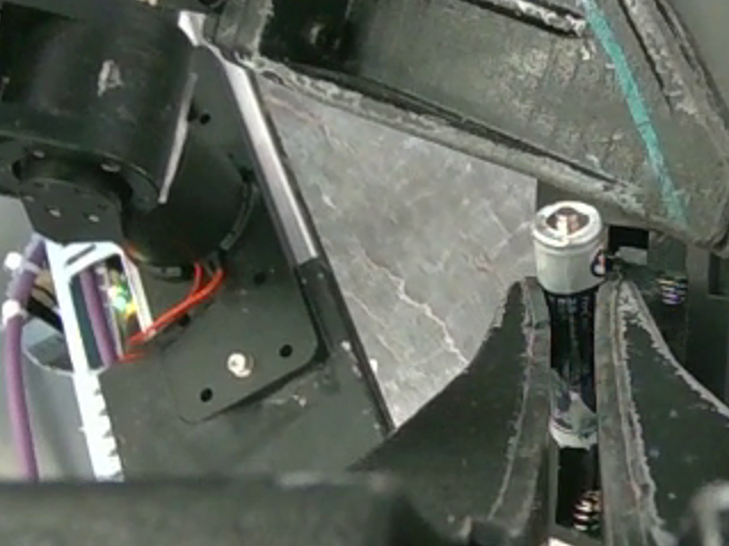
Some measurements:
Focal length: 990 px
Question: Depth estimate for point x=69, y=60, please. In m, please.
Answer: about 0.384 metres

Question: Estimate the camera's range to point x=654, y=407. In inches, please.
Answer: about 3.6 inches

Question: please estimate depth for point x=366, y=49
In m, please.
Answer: about 0.168 metres

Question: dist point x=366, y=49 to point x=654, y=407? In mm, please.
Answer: about 95 millimetres

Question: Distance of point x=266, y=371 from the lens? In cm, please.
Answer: about 46.0 centimetres

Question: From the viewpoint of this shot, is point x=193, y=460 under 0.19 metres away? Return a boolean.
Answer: false

